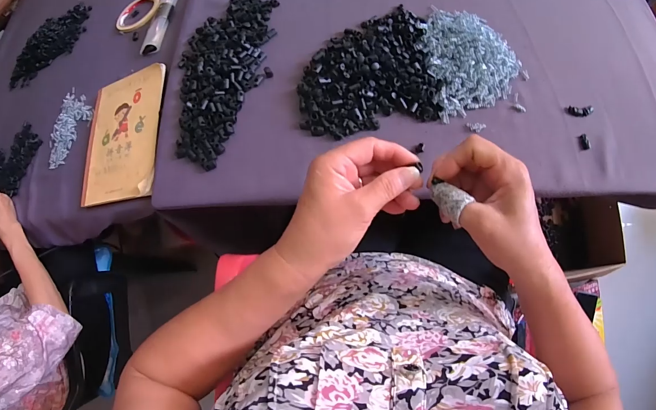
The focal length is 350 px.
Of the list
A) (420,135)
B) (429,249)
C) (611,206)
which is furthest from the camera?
(611,206)

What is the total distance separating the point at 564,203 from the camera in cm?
86.1

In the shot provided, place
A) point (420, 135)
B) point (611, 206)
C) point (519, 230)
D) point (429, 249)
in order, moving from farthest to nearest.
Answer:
point (611, 206), point (429, 249), point (420, 135), point (519, 230)

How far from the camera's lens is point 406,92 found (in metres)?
0.383

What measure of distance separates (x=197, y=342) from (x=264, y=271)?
0.300ft

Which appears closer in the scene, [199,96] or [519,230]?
[519,230]

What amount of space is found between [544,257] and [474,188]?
3.40 inches

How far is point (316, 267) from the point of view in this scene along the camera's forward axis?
0.262 metres

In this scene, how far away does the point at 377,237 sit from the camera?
52.9cm

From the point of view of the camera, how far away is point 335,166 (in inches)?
10.38

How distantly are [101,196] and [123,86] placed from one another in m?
0.186

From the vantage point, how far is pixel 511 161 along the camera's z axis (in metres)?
0.242

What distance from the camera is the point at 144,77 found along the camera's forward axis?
1.539 feet

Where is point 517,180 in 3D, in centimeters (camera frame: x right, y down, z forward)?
(14.5, -2.2, 23.8)

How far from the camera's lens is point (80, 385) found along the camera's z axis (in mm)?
432

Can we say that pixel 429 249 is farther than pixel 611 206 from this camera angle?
No

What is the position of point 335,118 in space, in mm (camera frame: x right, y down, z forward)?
(9, -100, 393)

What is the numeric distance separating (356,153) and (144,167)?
1.051 feet

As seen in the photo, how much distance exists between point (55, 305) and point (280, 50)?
524 millimetres

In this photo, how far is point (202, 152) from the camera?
0.407 meters

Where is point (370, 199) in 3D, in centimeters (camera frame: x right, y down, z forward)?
(3.2, -0.4, 25.8)

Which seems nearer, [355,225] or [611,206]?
[355,225]

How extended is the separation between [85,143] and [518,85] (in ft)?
2.168
